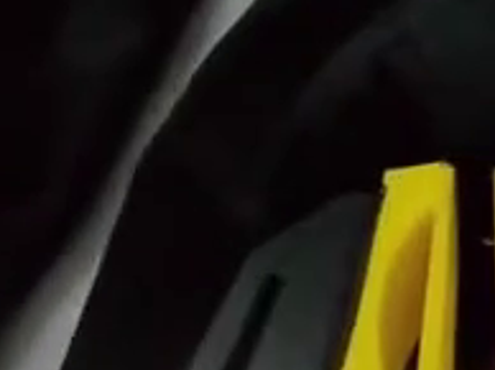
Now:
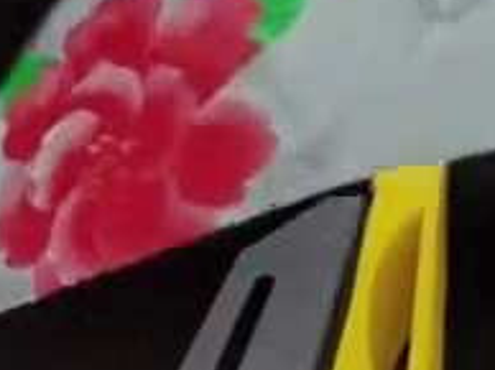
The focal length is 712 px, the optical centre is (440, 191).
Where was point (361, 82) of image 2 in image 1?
out of view
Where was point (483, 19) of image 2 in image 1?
out of view
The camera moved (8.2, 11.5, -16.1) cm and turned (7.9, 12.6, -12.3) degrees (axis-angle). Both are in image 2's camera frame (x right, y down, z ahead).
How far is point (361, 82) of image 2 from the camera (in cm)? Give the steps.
In image 1: out of view, so can't triangulate
Depth by eye ~ 32.8 cm
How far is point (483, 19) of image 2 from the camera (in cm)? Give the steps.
In image 1: out of view, so can't triangulate
Depth by eye ~ 31.7 cm
